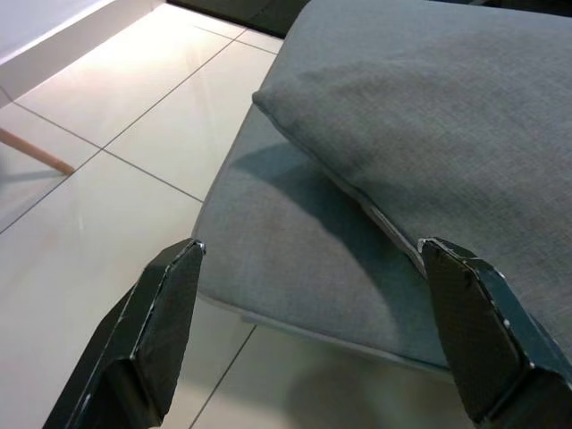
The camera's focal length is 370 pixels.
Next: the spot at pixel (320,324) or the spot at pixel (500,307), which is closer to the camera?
The spot at pixel (500,307).
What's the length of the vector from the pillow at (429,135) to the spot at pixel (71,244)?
77.7cm.
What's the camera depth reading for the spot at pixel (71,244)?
77.2cm.
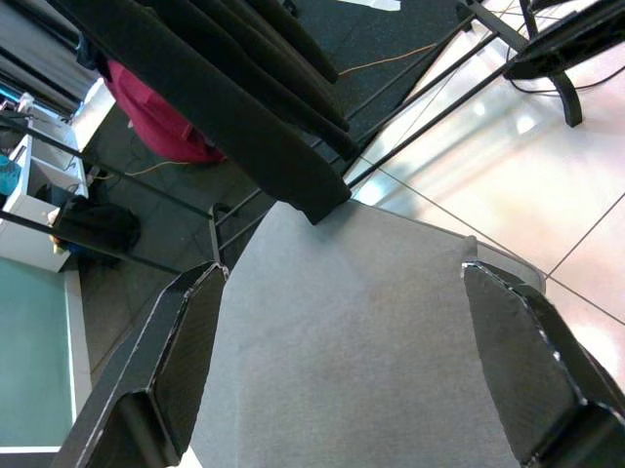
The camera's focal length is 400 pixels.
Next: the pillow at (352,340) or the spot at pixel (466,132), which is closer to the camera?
The pillow at (352,340).
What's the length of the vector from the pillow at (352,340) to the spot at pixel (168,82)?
37.9cm.
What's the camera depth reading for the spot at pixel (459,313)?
43.6cm.
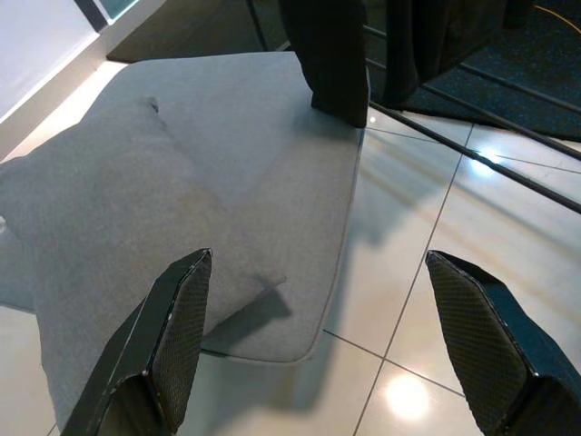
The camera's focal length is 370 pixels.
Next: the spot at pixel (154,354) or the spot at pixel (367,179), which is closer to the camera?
The spot at pixel (154,354).
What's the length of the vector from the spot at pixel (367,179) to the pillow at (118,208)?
64.4cm.
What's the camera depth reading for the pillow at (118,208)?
40.0cm.
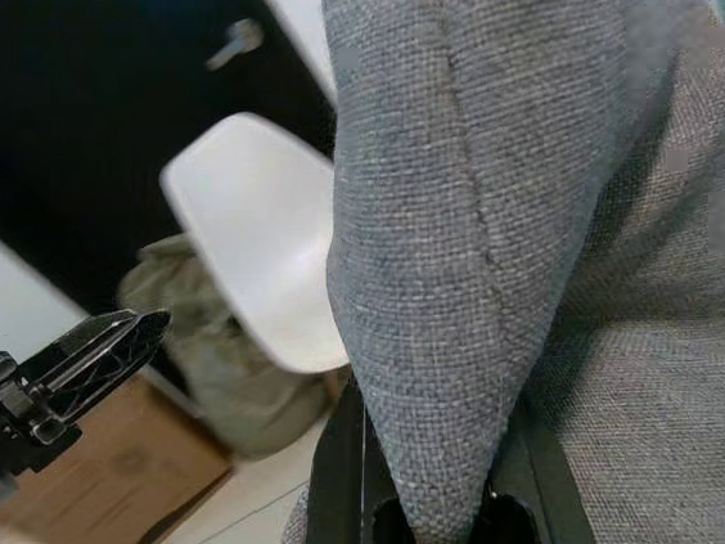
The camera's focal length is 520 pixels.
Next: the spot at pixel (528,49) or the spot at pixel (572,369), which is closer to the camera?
The spot at pixel (528,49).
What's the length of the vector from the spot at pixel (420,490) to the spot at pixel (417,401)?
1.1cm.
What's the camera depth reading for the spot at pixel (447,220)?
6.2cm.
